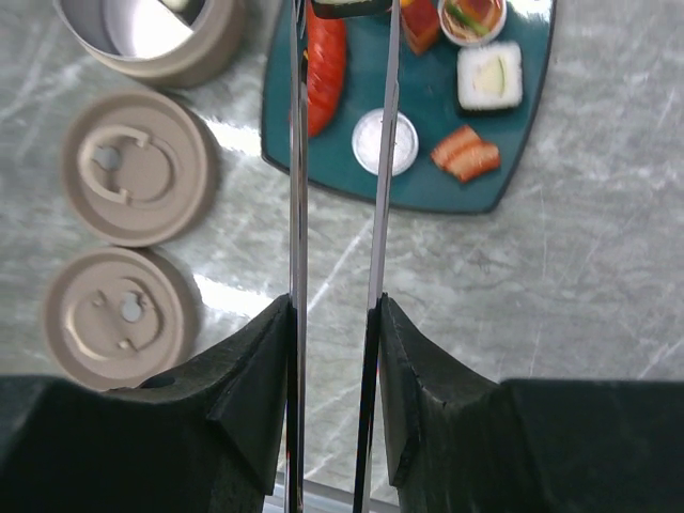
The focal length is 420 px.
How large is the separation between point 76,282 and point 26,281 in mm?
54

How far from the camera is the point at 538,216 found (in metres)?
0.30

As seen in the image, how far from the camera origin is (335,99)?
28.1 centimetres

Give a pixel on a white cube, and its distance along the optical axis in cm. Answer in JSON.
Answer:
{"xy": [490, 77], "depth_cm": 26.7}

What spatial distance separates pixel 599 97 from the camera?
297 millimetres

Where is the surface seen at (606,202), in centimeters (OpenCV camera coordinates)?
(18.5, -3.7, 30.1)

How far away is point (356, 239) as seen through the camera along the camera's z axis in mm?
315

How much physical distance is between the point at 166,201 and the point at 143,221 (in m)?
0.02

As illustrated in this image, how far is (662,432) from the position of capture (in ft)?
0.10

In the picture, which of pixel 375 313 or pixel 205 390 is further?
pixel 375 313

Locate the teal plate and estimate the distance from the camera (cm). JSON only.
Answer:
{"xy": [428, 187], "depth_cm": 29.0}

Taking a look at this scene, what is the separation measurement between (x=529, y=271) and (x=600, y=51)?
0.16 meters

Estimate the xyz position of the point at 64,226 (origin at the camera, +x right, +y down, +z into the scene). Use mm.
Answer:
(-226, -22, 330)

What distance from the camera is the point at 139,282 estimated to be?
12.33 inches

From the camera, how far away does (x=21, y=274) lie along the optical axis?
1.099ft

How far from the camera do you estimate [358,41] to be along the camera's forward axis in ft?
0.96

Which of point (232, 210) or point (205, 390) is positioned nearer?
point (205, 390)

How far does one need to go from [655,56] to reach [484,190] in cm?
15.7

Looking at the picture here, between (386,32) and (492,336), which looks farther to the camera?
(492,336)
